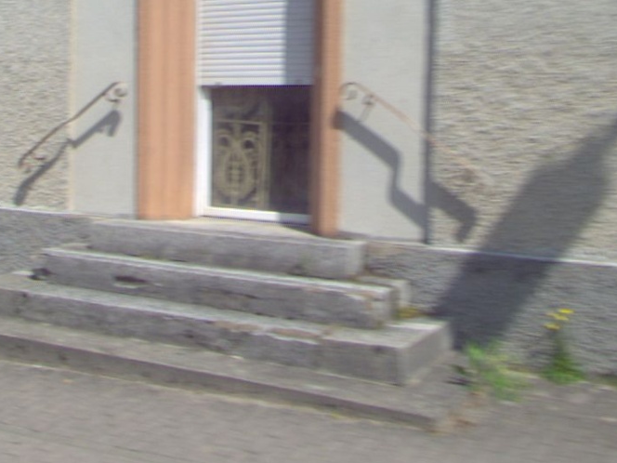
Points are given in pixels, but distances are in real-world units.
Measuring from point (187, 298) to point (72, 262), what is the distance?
0.91 m

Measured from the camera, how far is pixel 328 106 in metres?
5.59

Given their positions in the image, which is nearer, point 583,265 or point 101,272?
point 583,265

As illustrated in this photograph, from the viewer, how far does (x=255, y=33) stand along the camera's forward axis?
6.14 m

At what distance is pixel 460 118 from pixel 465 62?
0.30 m

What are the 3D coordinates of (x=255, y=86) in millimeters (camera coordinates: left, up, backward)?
(364, 949, -6171)

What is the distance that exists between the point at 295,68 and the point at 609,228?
2226mm

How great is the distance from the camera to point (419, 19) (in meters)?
5.33

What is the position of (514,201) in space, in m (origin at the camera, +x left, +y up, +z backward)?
(-1.12, 0.17, -5.11)

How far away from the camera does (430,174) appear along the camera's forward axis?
17.7 ft

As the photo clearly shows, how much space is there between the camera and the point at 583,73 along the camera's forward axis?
490 centimetres

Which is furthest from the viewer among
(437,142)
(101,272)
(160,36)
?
(160,36)

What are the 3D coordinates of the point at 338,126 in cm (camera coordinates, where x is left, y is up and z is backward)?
(-18, 61, -557)

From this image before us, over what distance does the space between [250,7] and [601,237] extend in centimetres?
271

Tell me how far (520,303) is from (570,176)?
0.71 metres

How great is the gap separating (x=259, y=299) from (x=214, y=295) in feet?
1.05

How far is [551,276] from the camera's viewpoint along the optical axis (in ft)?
16.5

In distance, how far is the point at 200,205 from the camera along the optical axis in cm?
648

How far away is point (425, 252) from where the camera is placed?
17.4ft

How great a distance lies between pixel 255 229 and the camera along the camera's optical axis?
20.2 feet

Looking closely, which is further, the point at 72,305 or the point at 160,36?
the point at 160,36

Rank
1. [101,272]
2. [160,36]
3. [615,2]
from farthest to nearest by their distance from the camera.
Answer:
[160,36]
[101,272]
[615,2]

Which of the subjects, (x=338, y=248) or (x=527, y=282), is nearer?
(x=527, y=282)
